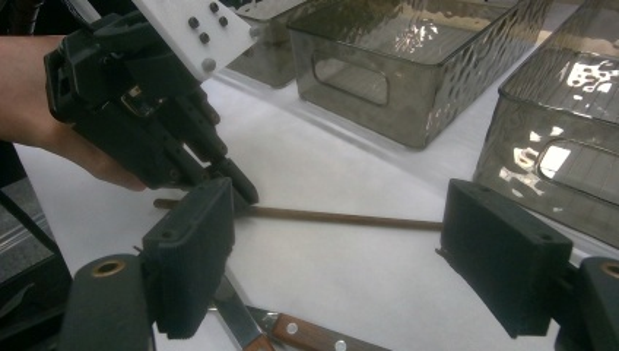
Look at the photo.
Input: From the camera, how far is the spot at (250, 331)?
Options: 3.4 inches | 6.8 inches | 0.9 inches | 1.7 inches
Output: 6.8 inches
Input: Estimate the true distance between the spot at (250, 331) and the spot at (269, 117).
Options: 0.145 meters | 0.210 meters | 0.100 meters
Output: 0.210 meters
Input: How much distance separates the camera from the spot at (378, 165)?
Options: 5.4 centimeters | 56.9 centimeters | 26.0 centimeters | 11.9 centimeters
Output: 26.0 centimeters
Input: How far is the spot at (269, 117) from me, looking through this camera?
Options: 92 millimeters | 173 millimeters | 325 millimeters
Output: 325 millimeters
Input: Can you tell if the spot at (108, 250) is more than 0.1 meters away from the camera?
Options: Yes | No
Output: Yes
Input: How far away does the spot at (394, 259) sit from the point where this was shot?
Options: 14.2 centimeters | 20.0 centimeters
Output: 20.0 centimeters
